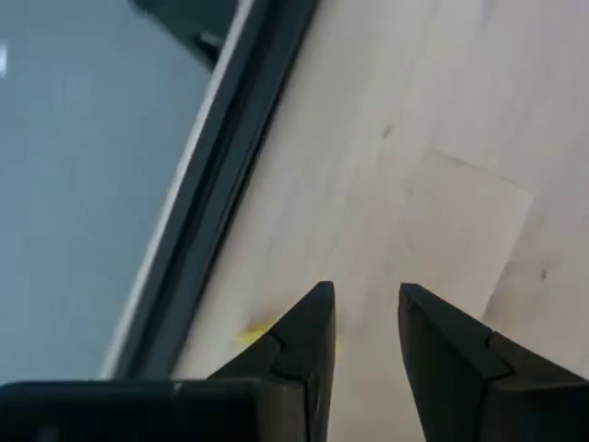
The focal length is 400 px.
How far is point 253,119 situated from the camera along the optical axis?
150 millimetres

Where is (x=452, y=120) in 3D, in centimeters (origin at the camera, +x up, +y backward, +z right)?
(3.9, -15.0, 6.1)

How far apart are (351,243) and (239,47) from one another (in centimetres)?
8.4

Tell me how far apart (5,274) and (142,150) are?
8.3cm

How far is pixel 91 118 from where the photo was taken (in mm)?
174

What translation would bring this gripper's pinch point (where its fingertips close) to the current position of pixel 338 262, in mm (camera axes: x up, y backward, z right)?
(4, -52, -1)

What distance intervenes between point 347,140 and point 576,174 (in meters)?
0.090

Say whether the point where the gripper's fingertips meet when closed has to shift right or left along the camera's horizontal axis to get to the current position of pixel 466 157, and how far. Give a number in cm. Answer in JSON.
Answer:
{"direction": "right", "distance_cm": 4.8}

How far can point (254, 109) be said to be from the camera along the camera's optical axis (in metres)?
0.150

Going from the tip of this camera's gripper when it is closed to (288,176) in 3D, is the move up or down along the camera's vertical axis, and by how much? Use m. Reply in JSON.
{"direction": "up", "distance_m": 0.038}

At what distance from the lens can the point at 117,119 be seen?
0.172 meters

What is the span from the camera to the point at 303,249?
16.1 centimetres

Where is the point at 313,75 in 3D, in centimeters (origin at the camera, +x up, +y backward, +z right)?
(5.7, -15.6, 0.8)

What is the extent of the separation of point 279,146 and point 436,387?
0.110m

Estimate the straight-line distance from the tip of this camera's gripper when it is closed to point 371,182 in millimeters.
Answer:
61

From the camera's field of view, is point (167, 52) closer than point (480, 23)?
No

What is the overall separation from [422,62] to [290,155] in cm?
6.3

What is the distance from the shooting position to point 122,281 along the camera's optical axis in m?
0.172

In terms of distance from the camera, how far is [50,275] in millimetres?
178

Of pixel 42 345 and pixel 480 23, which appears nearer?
pixel 480 23

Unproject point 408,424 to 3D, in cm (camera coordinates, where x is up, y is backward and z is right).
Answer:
(-8.5, -16.1, 4.7)

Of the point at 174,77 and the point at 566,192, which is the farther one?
the point at 174,77

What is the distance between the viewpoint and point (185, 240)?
150mm

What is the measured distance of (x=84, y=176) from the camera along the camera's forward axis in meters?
0.176

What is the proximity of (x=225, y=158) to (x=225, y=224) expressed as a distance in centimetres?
2.9
